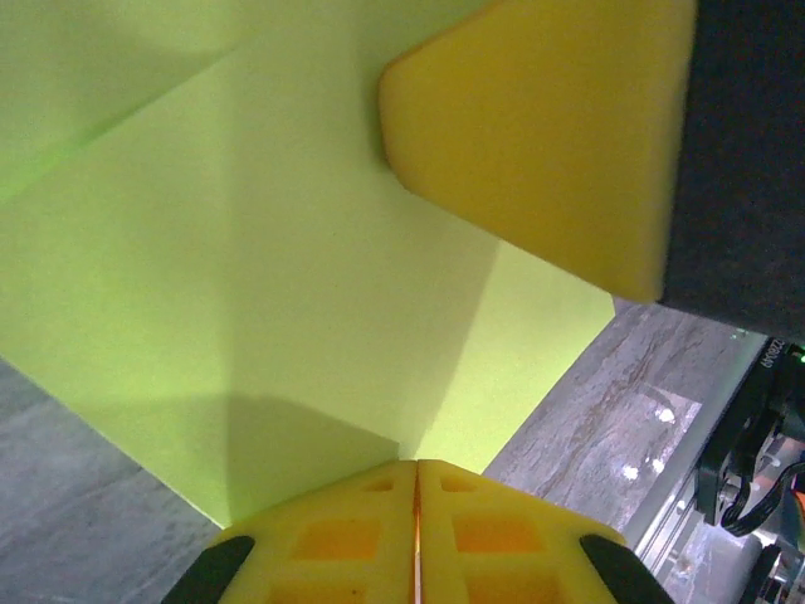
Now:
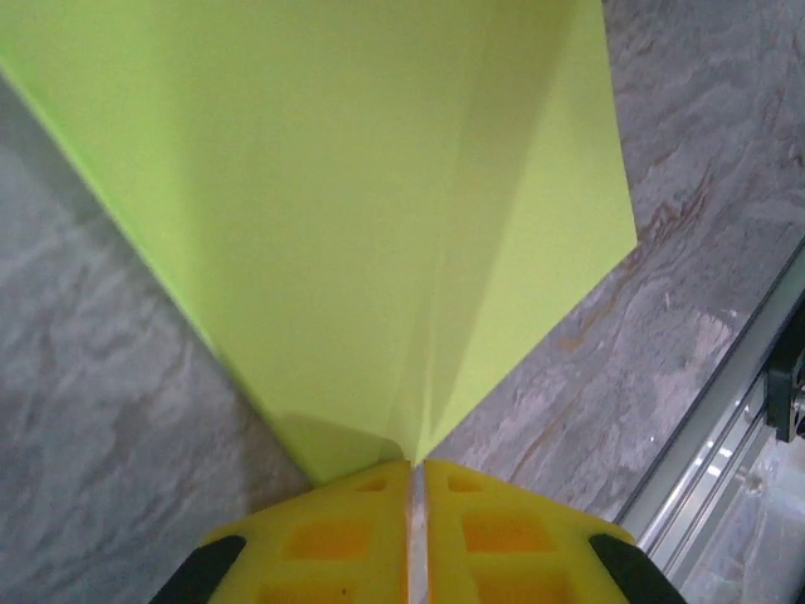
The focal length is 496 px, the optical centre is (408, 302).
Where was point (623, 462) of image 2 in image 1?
hidden
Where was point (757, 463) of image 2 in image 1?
[687, 547]
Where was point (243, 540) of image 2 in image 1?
on the gripper
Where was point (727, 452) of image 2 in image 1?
[664, 537]
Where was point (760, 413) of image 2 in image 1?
[690, 502]
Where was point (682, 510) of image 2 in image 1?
hidden
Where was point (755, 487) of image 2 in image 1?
[684, 569]
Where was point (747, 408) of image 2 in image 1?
[680, 503]
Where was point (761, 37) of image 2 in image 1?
hidden
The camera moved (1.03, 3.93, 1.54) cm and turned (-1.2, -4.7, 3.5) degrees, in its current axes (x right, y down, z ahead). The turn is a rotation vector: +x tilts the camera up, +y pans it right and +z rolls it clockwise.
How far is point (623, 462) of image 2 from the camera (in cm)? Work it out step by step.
In image 1: hidden, so can't triangulate
Estimated depth ≈ 15.6 cm
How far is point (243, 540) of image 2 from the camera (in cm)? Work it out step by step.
In image 1: it moves with the camera, so can't triangulate
Estimated depth ≈ 6.3 cm
